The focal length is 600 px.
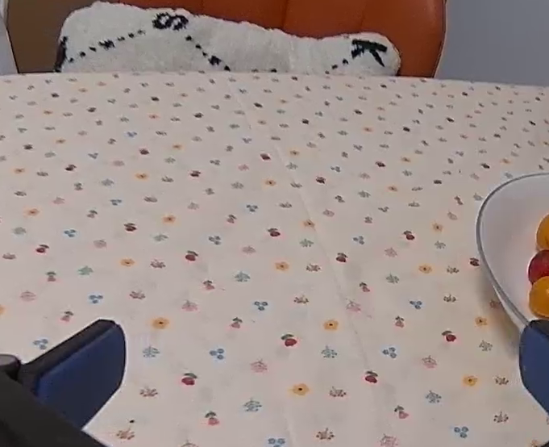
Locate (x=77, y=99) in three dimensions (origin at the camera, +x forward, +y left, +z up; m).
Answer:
(0.484, 0.168, 0.102)

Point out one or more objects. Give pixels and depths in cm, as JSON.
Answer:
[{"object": "bare spotted tablecloth", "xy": [188, 210], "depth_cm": 38.1}]

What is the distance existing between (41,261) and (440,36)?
61.0 cm

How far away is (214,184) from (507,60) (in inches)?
53.92

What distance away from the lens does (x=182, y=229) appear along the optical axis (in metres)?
0.364

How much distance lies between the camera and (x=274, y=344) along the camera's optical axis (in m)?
0.301

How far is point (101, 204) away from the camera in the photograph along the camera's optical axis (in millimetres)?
375

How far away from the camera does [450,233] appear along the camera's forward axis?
39.0cm

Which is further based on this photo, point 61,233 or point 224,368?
point 61,233

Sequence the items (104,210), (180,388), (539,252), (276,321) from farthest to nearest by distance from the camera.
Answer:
(104,210)
(539,252)
(276,321)
(180,388)

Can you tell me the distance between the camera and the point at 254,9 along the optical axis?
0.860m

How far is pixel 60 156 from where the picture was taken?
0.413 metres

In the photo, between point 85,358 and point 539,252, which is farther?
point 539,252

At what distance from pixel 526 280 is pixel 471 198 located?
9.7 cm

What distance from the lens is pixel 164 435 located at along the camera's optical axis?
0.251 metres

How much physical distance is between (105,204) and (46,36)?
4.551 feet

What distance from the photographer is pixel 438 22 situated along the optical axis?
744 mm

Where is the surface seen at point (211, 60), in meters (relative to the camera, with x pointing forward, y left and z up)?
(0.774, 0.085, 0.214)
